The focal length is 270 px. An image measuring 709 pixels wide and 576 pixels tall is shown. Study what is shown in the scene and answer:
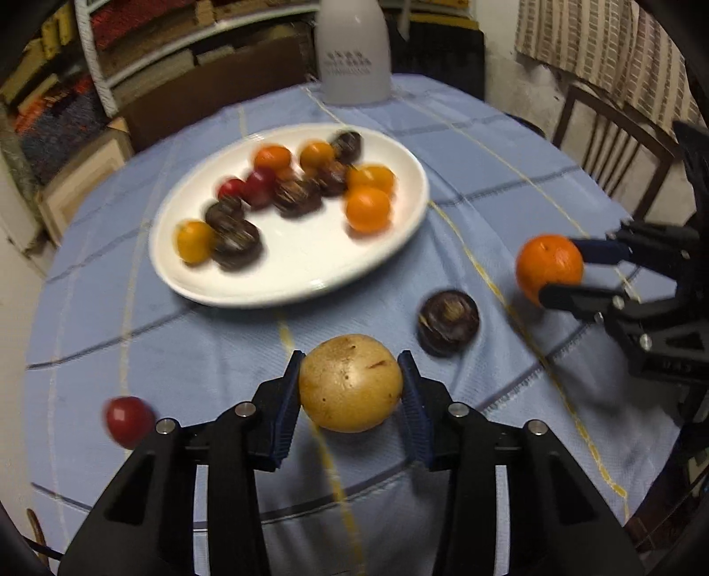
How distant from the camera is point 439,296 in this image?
0.527 ft

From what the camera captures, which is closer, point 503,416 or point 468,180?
point 503,416

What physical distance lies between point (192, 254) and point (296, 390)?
15.6cm

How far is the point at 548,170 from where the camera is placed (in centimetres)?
26.7

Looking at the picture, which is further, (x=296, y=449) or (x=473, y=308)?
(x=473, y=308)

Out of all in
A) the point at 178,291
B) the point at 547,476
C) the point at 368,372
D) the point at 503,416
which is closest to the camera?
the point at 547,476

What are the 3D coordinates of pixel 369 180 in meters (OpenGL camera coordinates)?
(0.015, 0.091, -0.210)

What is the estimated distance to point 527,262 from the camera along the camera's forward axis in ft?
0.447

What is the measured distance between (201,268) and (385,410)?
185 mm

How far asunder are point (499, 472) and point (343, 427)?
10.5cm

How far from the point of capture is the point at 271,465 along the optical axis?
6.3 cm

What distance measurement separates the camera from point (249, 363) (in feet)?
0.546

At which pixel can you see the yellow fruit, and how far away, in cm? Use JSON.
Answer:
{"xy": [350, 383], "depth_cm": 9.2}

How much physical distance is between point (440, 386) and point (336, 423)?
1.60 inches

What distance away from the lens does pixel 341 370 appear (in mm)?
95

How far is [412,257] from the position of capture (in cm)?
20.4

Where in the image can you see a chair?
[619, 133]

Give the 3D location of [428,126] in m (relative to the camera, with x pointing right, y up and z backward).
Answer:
(0.117, 0.248, -0.346)

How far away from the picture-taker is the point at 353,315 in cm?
18.0
